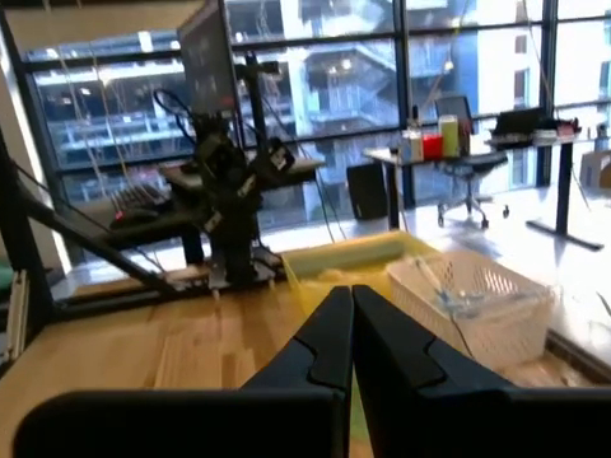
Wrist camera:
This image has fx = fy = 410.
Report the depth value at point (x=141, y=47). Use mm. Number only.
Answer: 3283
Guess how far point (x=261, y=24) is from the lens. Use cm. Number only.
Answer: 345.9
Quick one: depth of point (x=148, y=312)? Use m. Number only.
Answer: 0.749
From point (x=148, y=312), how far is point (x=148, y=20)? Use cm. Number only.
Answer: 312.8
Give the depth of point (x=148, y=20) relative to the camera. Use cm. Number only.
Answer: 317.5
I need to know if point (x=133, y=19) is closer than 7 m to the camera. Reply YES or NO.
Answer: YES
